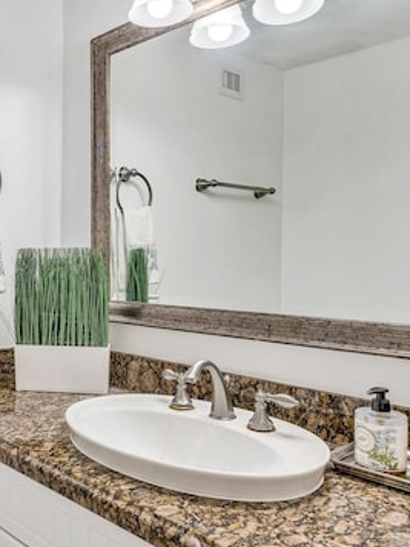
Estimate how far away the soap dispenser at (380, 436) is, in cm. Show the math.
Endpoints: (381, 386), (380, 471)
True span ≈ 15.7 cm
Apparent span = √((381 − 380)² + (471 − 386)²) = 85 px
Focal length ≈ 570 px
Distance from the camera = focal length × true span ÷ apparent span = 570 × 15.7 ÷ 85 = 105.3 cm
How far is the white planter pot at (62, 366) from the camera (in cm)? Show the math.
Endpoints: (14, 368), (109, 370)
True span ≈ 28.3 cm
Apparent span = √((109 − 14)² + (370 − 368)²) = 95 px
Distance from the camera = focal length × true span ÷ apparent span = 570 × 28.3 ÷ 95 = 169.8 cm
